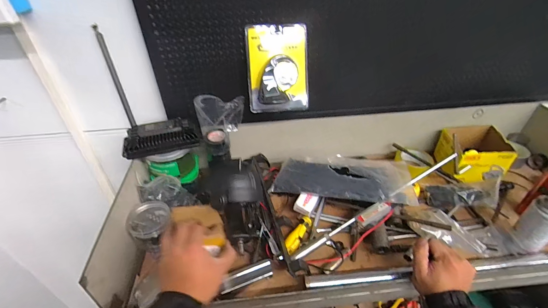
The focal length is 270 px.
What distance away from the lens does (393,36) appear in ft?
2.497

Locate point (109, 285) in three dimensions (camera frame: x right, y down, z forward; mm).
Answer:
(-283, 227, 469)

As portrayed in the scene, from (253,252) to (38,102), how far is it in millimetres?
816

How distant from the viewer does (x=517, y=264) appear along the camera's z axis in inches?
21.40

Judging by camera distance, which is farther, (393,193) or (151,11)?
(393,193)

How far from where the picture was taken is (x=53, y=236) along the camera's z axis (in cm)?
100.8

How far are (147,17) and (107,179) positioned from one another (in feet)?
1.570

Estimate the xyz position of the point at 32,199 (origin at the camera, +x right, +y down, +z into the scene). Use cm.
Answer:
(-84.1, 15.8, 94.9)

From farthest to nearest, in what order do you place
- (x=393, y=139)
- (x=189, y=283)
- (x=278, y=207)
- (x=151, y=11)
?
(x=393, y=139) → (x=278, y=207) → (x=151, y=11) → (x=189, y=283)

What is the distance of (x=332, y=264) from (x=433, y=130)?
1.695ft

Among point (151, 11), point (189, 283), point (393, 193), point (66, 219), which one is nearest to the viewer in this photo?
point (189, 283)

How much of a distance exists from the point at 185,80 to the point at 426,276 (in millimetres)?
632

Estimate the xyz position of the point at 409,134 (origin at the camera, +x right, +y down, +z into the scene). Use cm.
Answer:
(40.2, -6.0, 81.0)

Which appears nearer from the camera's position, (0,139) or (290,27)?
(290,27)

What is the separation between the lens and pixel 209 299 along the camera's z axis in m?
0.396

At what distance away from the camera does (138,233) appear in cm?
55.2

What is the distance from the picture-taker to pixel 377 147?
832mm

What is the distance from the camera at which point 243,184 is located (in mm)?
580

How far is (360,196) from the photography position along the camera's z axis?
0.620 meters

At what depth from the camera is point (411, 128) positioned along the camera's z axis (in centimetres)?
80.5

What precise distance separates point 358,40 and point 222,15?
451 millimetres

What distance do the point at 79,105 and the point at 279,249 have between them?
598 millimetres

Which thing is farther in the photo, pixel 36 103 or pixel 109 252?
pixel 36 103
